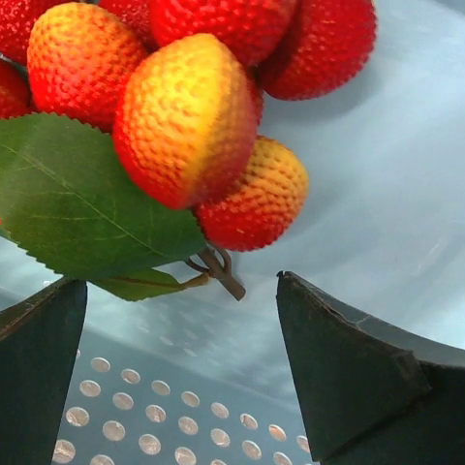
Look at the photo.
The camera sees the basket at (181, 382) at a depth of 18cm.
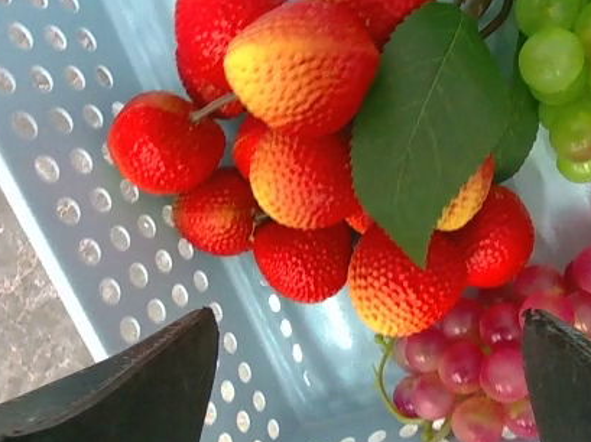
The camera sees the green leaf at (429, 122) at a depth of 15cm.
